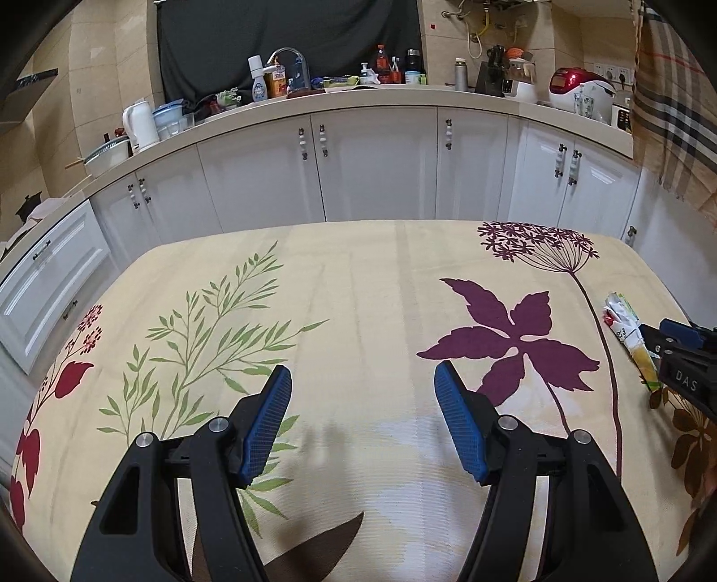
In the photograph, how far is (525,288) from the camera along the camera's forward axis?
20.8 cm

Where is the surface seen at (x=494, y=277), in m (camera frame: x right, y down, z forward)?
(0.116, -0.020, 0.220)

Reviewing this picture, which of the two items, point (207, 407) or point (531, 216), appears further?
point (531, 216)

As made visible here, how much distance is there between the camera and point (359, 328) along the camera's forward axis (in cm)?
19.2

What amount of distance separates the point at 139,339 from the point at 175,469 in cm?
20.6

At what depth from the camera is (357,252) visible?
26.4cm

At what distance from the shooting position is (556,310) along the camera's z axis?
7.32 inches

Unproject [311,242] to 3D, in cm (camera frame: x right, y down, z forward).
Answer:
(-5.4, -6.2, 28.6)

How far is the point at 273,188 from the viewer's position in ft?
2.976

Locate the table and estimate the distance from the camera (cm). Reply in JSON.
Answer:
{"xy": [358, 286], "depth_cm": 22.5}

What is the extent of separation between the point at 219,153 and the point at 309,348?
0.953 m

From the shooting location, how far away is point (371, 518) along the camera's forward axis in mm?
100

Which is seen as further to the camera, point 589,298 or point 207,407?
point 589,298

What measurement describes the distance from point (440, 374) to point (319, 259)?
0.590 ft

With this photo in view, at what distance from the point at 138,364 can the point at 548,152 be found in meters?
1.102

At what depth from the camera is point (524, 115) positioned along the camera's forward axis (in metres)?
0.702

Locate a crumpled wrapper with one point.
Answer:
(630,334)

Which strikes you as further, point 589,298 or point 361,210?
point 361,210

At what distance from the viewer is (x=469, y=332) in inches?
7.06
